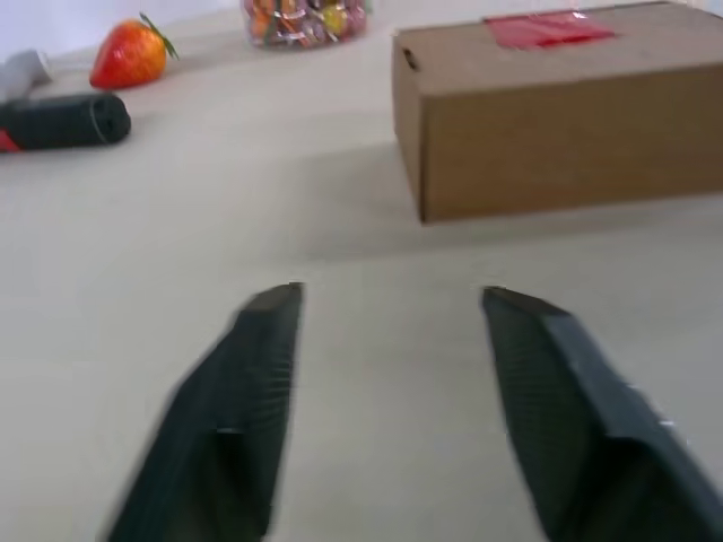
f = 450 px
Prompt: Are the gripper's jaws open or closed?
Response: The gripper is open, with a wide gap between its two jaws.

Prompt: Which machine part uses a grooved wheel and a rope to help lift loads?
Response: A pulley

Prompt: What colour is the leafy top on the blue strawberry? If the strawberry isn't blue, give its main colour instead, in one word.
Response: Red

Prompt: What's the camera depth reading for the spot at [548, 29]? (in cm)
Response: 21.6 cm

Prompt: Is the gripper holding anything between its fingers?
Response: No, nothing is between them.

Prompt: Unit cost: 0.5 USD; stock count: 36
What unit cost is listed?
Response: The listed unit cost is 0.5 USD.

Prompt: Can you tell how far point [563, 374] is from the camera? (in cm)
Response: 6.4 cm

